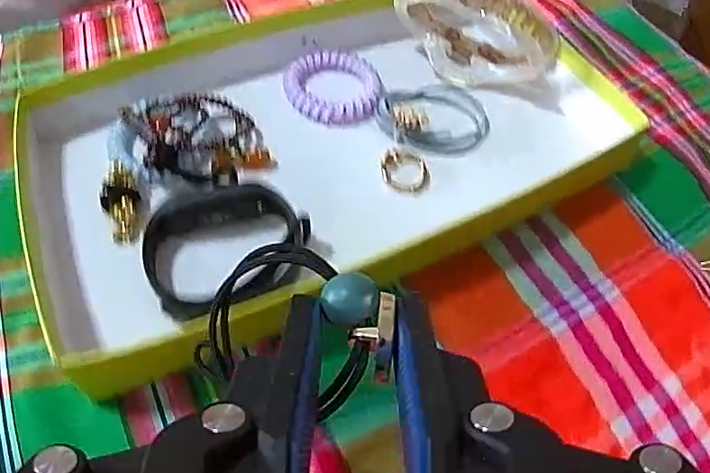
camera range to the teal bead: 0.119 m
viewer distance to the plaid cloth: 0.208 m
the teal bead real width: 0.013 m
spatial distance the teal bead near [350, 297] to the plaid cloth near [589, 318]: 0.137 m
